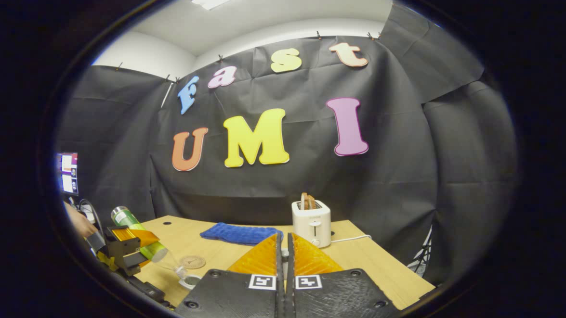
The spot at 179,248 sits 413 millimeters from the camera.
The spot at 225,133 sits 834 millimeters from the camera.
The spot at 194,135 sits 890 millimeters from the camera.
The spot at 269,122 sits 774 millimeters from the camera.
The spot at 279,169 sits 719 millimeters from the camera.
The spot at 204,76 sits 1027 millimeters from the camera.
